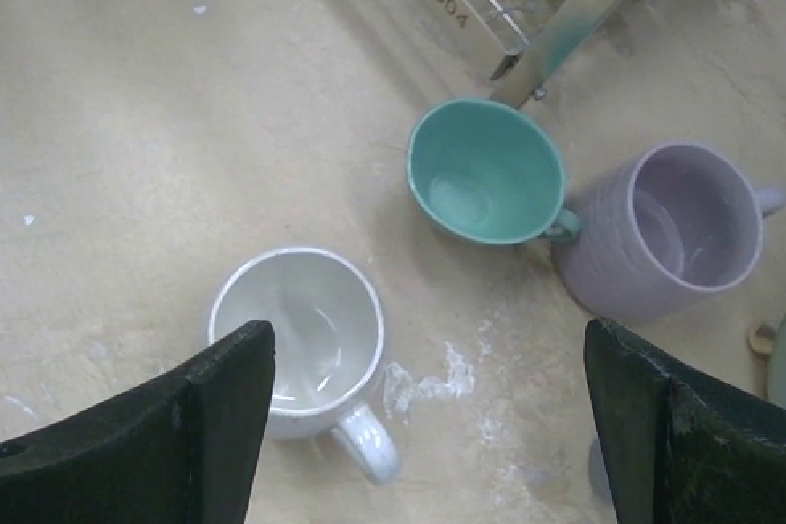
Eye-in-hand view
> Facing the camera, which way do I nudge the white cup at (301, 339) so it gets nearer the lilac cup at (663, 227), my right or left?
Left.
> If a box is put right beside the white cup at (301, 339) on its left-hand side in the picture, is it horizontally closer to the teal cup at (484, 171) than the white cup at (301, 339) is?
No.
> After trading the spots of the teal cup at (484, 171) and the lilac cup at (663, 227), which way would the teal cup at (484, 171) have moved in the picture, left or right?
Right.
